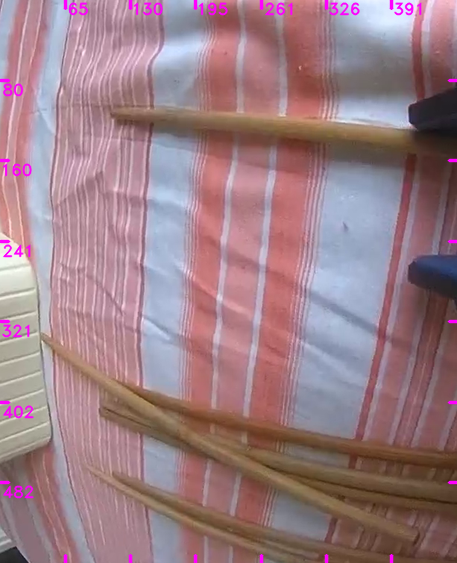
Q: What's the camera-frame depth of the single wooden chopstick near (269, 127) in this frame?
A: The camera is 14.4 cm from the single wooden chopstick near (269, 127).
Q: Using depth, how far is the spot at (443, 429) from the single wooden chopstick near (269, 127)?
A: Close to 11.3 cm.
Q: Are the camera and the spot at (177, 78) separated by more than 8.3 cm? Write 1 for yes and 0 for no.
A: 1
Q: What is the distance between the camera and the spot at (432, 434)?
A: That's 12.9 cm.
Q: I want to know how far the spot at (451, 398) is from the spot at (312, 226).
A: They're about 6.9 cm apart.
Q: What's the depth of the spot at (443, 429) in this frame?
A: Somewhere near 12.6 cm.
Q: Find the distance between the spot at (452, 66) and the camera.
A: It's roughly 10.1 cm from the lens.
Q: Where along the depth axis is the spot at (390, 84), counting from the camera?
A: 11.5 cm.
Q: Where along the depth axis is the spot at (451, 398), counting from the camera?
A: Somewhere near 12.3 cm.
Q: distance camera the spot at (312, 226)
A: Estimated at 14.2 cm.
